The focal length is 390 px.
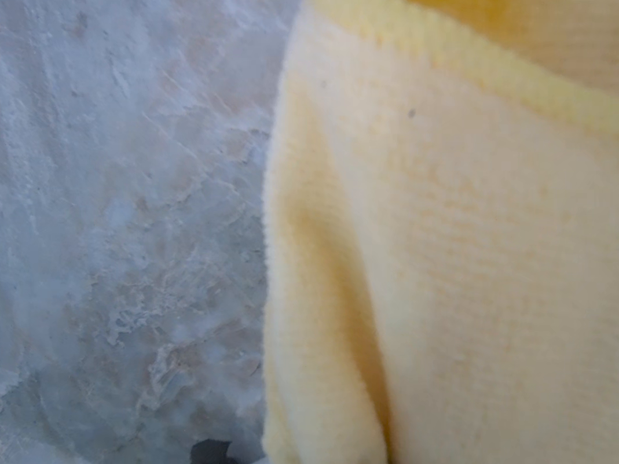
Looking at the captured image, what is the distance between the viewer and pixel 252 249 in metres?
0.12

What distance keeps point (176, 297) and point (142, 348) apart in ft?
0.11

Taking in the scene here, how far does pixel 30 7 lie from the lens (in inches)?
5.64

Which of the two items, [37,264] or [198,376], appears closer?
[198,376]

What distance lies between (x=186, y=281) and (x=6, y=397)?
6.18 inches

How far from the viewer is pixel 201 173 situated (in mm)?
126

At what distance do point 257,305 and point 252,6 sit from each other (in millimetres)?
78

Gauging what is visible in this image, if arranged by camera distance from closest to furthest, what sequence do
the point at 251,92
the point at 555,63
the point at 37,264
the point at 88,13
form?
the point at 555,63, the point at 251,92, the point at 88,13, the point at 37,264

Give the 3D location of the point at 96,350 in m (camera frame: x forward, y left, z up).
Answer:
(0.176, 0.086, -0.047)

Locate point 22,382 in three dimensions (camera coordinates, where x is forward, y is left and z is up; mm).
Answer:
(213, 138, -70)

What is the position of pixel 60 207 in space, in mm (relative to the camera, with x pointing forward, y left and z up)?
(162, 90, 8)

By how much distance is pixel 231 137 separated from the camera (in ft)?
0.39

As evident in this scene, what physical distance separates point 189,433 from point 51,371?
0.08m

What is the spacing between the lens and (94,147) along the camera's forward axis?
145 mm

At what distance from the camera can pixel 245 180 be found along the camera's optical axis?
4.67 inches

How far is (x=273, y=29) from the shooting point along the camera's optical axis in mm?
104

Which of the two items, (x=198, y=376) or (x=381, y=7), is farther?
(x=198, y=376)

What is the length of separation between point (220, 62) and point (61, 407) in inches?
6.95

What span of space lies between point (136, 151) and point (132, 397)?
97 millimetres

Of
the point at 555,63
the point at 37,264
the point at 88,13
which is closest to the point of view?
the point at 555,63

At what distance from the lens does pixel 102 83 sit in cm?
13.6

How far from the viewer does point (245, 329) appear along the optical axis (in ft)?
0.43

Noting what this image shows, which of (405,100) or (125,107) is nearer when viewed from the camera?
(405,100)
